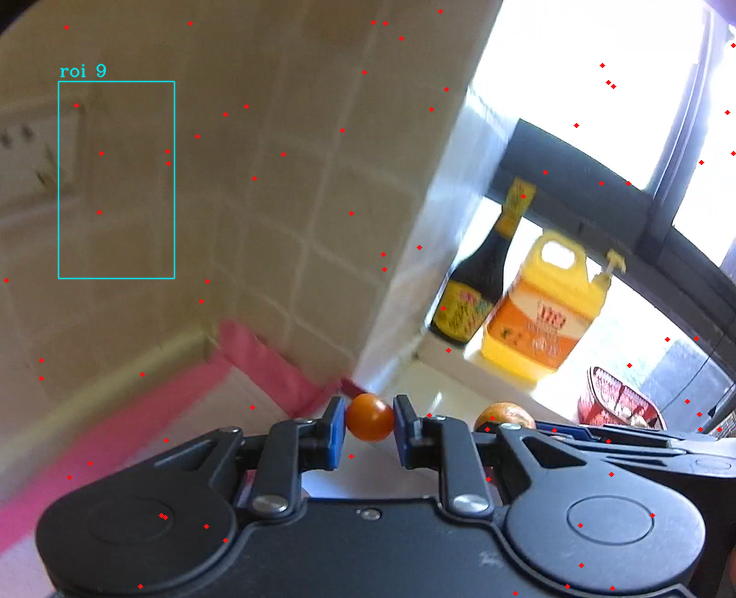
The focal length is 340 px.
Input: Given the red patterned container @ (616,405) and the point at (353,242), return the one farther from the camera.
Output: the red patterned container @ (616,405)
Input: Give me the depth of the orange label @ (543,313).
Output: about 0.445 m
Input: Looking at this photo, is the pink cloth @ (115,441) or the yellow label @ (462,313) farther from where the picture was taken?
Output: the yellow label
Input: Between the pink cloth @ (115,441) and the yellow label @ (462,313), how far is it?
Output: about 0.465 m
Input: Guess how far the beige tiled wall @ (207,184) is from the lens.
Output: about 0.272 m
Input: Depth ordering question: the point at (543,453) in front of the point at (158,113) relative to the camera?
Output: yes
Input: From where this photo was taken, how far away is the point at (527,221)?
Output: about 0.441 m
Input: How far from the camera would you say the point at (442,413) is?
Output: about 0.464 m
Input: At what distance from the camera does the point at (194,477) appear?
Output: about 0.064 m
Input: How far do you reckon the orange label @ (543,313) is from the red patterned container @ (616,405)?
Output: about 0.210 m
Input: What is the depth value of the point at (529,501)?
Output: about 0.057 m
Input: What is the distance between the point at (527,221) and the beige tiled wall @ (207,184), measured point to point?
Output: about 0.415 m
